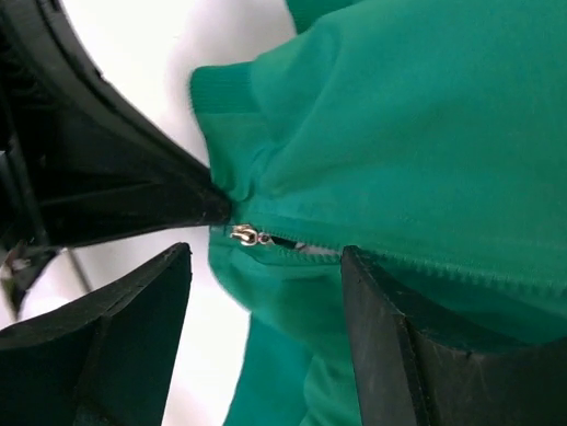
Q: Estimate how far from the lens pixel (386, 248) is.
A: Pixel (386, 248) is at a depth of 14.5 cm.
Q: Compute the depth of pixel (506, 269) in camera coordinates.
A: Pixel (506, 269) has a depth from the camera of 12.1 cm.
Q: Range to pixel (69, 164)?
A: The distance between the lens and pixel (69, 164) is 17.5 cm.
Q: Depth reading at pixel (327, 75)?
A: The depth at pixel (327, 75) is 15.7 cm.
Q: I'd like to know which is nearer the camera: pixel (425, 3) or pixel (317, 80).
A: Between pixel (425, 3) and pixel (317, 80), the one that comes first in depth is pixel (425, 3).
